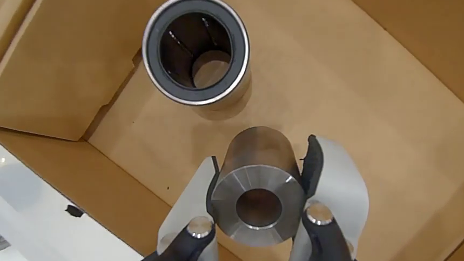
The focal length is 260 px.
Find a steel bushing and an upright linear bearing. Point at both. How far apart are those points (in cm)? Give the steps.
Steel bushing: pixel (257, 207), depth ≈ 10.7 cm
Upright linear bearing: pixel (194, 47), depth ≈ 16.1 cm
Gap in the image plane ≈ 9.7 cm
Depth gap = 16.1 − 10.7 = 5.4 cm
Total distance = √(gap in the image plane² + depth gap²) = √(9.7² + 5.4²) = 11.1 cm
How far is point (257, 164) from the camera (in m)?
0.102
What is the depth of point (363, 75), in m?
0.182
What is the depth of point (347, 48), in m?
0.179
